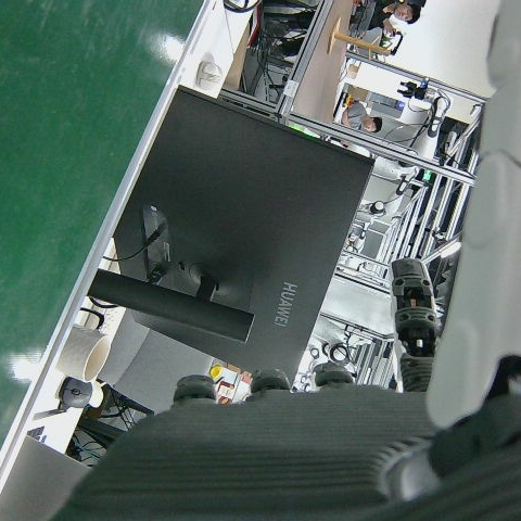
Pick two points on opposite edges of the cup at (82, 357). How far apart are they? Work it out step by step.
True size ≈ 8.1 cm
Edges: (74, 377), (94, 330)
Size in the image = √((94 - 74)² + (377 - 330)²) = 51 px
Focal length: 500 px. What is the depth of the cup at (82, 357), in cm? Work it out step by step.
Depth = focal length · true size / size in the image = 500 · 8.1 / 51 = 79.4 cm
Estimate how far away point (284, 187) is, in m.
0.546
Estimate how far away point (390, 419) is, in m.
0.095
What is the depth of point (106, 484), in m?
0.083
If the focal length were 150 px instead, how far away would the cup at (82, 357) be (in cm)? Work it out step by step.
Depth = focal length · true size / size in the image = 150 · 8.1 / 51 = 23.8 cm
